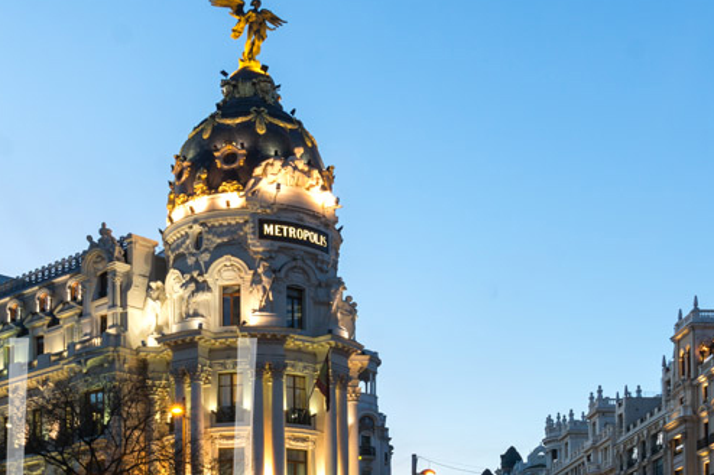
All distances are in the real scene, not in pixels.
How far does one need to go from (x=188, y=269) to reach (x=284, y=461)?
36.5 ft

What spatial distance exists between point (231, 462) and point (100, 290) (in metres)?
14.5

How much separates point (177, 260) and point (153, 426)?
9.73 metres

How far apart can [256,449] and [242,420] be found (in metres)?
1.66

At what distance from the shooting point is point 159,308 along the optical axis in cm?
7071

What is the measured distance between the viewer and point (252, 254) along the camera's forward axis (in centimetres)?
6711

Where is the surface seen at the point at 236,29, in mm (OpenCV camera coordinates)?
(-6742, -11566, 75071)

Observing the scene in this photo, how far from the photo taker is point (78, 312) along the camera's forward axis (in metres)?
73.7

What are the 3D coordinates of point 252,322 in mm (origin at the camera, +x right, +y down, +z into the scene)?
(-5216, 4234, 66413)

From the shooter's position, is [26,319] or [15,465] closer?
[15,465]

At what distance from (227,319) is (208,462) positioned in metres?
7.98

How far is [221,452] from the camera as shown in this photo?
65.0 m

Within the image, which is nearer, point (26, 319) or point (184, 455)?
point (184, 455)

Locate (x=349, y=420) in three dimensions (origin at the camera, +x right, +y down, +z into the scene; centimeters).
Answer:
(-42, 969, 7058)

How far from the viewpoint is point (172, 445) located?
6079cm

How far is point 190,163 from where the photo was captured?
232 feet

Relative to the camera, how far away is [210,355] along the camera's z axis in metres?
67.5

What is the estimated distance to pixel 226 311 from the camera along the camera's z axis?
67.8 meters

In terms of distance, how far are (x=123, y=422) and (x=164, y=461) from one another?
275 centimetres

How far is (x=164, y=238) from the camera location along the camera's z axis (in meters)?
71.1
